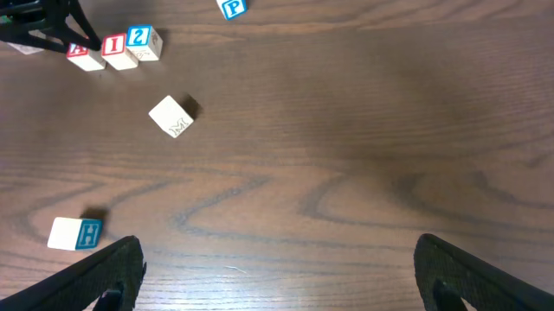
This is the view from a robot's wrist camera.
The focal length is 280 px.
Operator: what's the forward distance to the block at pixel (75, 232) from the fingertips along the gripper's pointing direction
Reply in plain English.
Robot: The axial distance from the jaws to the block at pixel (75, 232) is 14.9 centimeters.
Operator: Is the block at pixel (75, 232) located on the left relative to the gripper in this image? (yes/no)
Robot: Yes
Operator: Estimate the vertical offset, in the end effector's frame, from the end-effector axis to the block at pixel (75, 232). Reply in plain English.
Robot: The up/down move of the end effector in its own frame that lines it up with the block at pixel (75, 232) is 11.8 centimeters down.
